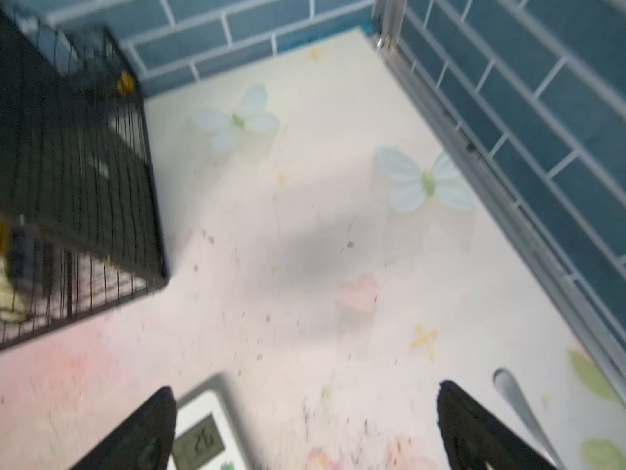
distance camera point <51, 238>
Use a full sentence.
From where the picture was taken, point <51, 238> is about 15.2 centimeters away.
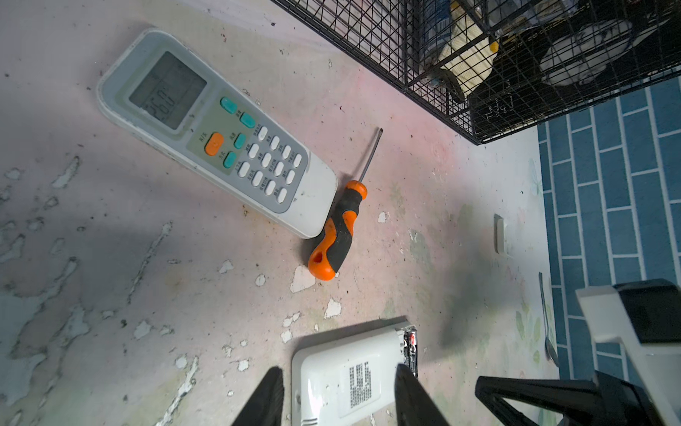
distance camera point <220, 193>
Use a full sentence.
From where the picture was taken, point <220, 193> is about 15.8 centimeters away.
